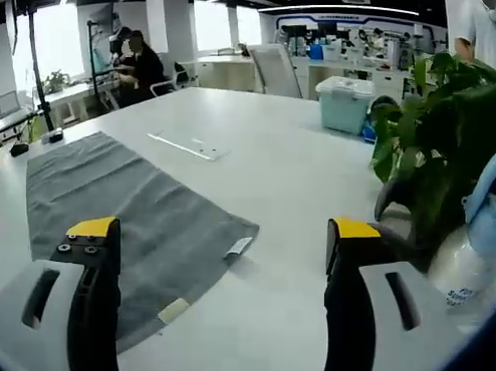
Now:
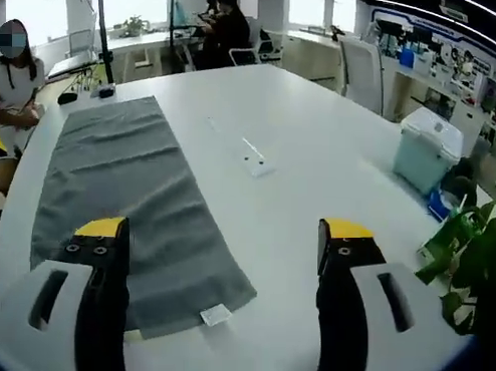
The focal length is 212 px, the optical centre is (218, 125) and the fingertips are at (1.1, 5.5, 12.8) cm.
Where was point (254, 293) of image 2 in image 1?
[257, 226]
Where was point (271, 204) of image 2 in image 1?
[236, 171]
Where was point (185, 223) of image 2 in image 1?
[173, 202]
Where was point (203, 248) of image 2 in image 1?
[198, 213]
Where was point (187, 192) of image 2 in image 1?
[164, 183]
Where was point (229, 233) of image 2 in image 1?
[213, 197]
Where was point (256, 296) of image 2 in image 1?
[259, 227]
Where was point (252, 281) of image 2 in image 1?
[250, 220]
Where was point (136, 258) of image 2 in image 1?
[140, 241]
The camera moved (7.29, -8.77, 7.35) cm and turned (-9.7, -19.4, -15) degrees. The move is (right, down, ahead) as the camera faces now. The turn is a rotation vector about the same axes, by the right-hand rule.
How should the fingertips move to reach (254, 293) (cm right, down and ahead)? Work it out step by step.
Same point in image 1: (257, 226)
Lens distortion: too large to triangulate
Depth ≈ 20.7 cm
Right of the camera ≈ 4.7 cm
Down from the camera ≈ 21.7 cm
From the fingertips = (right, down, depth) - fingertips = (4.7, 21.7, 20.7) - (1.1, 5.5, 12.8) = (3.6, 16.2, 7.9) cm
Between the fingers? no
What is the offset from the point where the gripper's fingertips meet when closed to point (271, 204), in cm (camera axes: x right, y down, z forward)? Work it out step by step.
Same point in image 1: (236, 171)
Lens distortion: too large to triangulate
Depth ≈ 34.5 cm
Right of the camera ≈ 9.3 cm
Down from the camera ≈ 13.8 cm
From the fingertips = (right, down, depth) - fingertips = (9.3, 13.8, 34.5) - (1.1, 5.5, 12.8) = (8.2, 8.3, 21.7) cm
Between the fingers? no
